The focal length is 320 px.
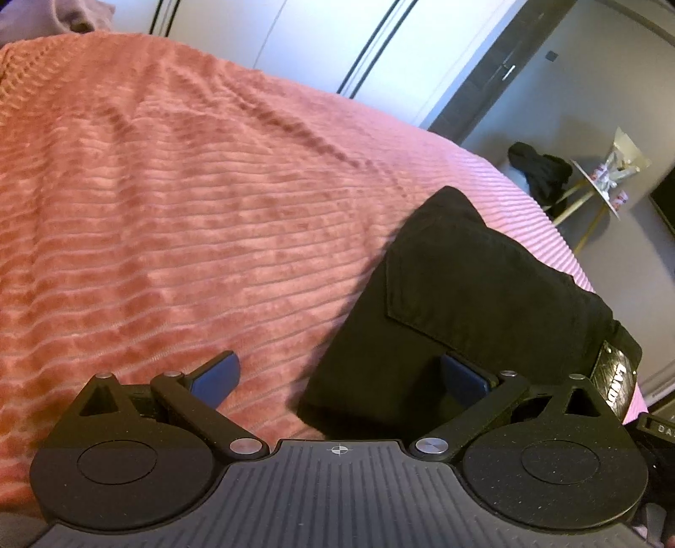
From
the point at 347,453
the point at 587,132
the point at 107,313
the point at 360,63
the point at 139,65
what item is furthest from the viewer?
the point at 587,132

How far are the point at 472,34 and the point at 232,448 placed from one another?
5.324 ft

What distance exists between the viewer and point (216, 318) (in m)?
0.187

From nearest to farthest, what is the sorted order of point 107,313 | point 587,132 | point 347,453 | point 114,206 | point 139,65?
point 347,453 → point 107,313 → point 114,206 → point 139,65 → point 587,132

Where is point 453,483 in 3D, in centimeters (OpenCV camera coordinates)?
(2.2, 3.8, 5.0)

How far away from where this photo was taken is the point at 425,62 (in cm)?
112.7

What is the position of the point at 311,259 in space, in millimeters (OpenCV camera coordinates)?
(-21, -21, 253)

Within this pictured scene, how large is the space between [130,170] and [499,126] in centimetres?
281.2

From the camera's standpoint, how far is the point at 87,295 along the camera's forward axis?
150mm

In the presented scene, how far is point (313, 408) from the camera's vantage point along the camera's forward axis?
0.172m

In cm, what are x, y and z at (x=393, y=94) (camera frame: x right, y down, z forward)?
(25.5, -86.7, 125.3)

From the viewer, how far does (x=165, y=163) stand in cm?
22.9

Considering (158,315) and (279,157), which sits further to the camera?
(279,157)

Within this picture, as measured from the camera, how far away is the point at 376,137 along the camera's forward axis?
43.4 centimetres

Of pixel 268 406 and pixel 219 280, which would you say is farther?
pixel 219 280

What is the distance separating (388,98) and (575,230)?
1.485 meters

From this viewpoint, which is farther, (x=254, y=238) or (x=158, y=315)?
(x=254, y=238)

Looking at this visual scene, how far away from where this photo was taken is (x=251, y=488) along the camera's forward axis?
5.0 cm

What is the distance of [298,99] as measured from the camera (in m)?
0.406

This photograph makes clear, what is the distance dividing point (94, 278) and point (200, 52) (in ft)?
1.427

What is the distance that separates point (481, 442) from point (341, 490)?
3.3cm

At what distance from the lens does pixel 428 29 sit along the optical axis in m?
0.977

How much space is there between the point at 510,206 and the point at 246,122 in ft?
1.663
